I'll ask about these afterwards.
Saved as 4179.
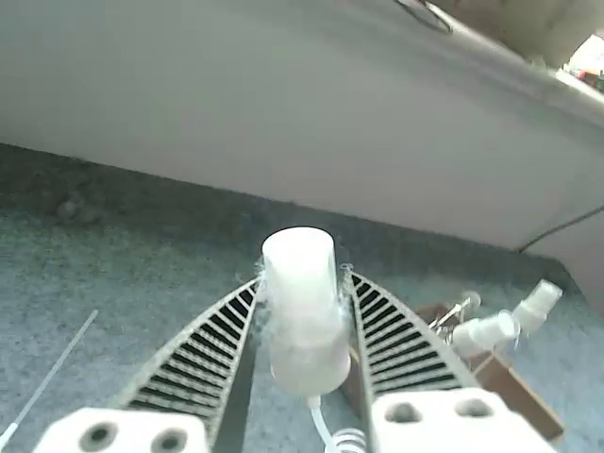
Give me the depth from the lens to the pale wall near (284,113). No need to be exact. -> about 45 centimetres
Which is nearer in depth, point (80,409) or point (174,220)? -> point (80,409)
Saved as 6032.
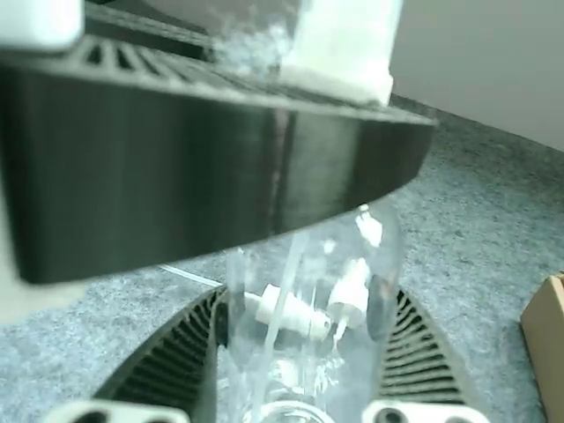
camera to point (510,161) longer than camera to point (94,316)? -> yes
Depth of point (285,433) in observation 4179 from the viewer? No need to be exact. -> about 31 centimetres
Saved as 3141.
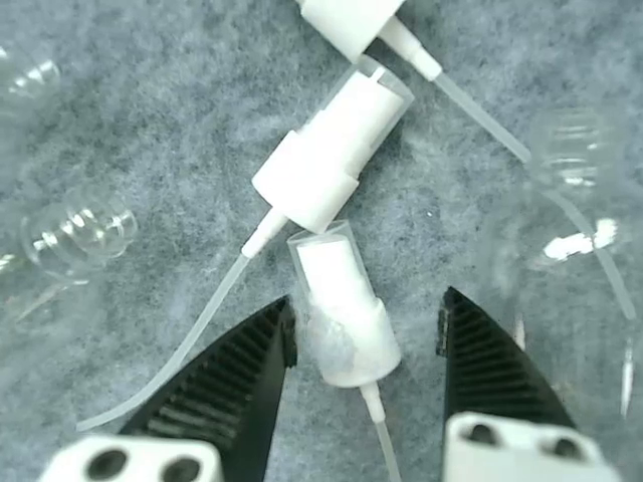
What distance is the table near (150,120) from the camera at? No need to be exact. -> about 12 centimetres
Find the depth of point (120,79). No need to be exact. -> about 12 centimetres
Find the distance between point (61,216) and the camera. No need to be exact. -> about 13 centimetres
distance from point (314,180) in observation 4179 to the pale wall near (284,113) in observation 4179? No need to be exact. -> about 10 centimetres
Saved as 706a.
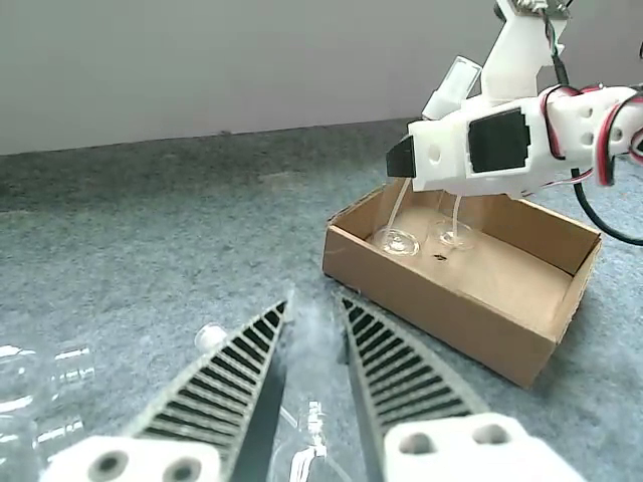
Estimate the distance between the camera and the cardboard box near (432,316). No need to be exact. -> about 28 centimetres
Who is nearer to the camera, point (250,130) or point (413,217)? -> point (413,217)
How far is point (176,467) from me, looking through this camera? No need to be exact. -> about 7 centimetres
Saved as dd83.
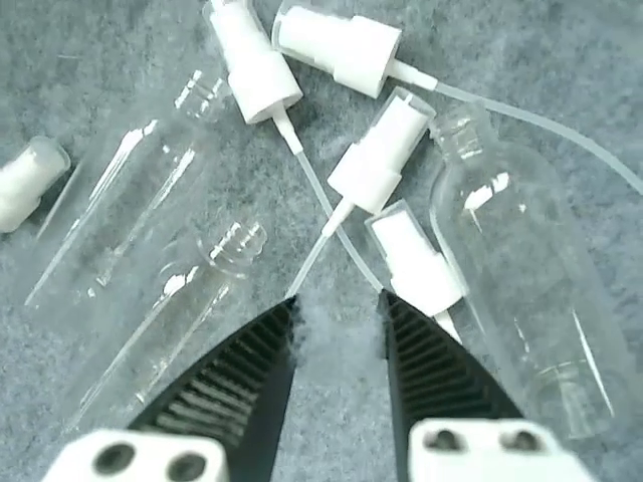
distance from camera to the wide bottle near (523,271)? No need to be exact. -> about 18 centimetres
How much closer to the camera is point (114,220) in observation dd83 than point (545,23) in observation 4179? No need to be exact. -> 26 centimetres
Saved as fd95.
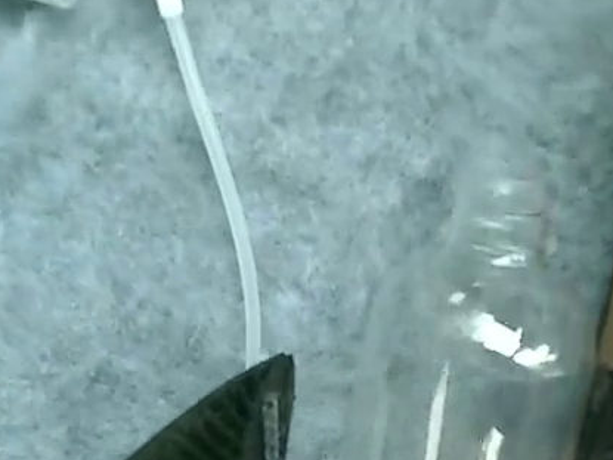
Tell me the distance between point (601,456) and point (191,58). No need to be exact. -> about 10 centimetres
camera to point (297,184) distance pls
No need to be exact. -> about 14 centimetres
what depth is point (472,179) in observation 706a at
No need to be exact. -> about 22 centimetres
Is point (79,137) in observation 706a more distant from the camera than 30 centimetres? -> yes
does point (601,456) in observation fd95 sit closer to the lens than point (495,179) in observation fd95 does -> yes
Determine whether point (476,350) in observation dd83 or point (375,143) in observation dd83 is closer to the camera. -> point (375,143) in observation dd83
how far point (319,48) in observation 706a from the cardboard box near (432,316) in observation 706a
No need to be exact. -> about 33 centimetres
